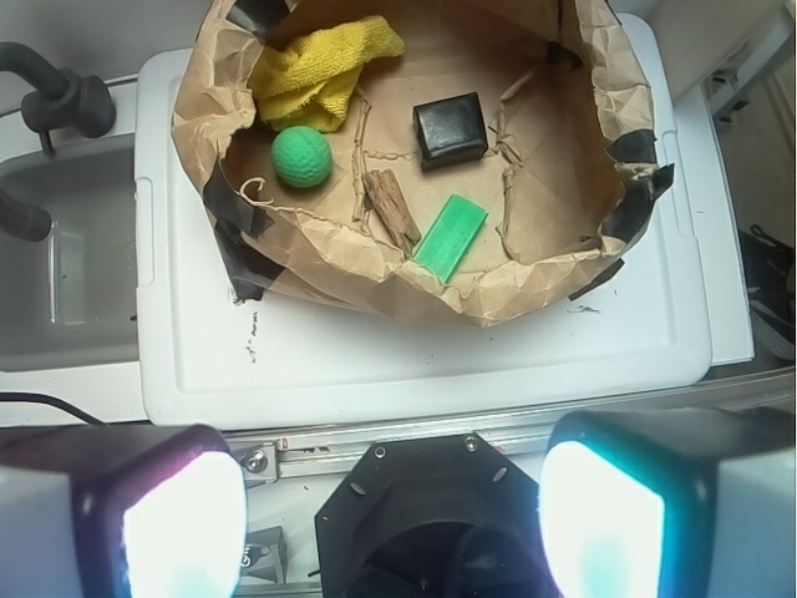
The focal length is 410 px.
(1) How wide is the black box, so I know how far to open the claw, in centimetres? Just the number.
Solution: 4.7
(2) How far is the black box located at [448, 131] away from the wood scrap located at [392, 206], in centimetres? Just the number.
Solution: 6.5
